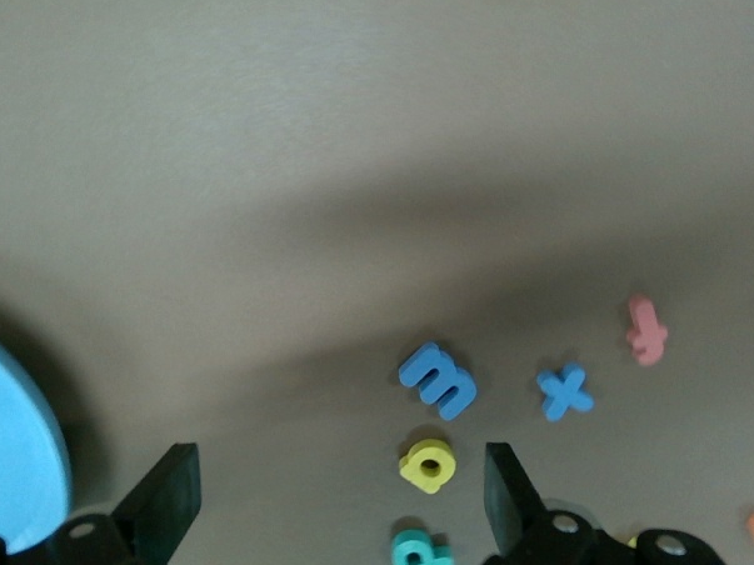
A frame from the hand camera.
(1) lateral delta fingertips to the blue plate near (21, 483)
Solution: 0.161 metres left
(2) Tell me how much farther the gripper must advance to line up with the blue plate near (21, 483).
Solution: Approx. 0.065 metres
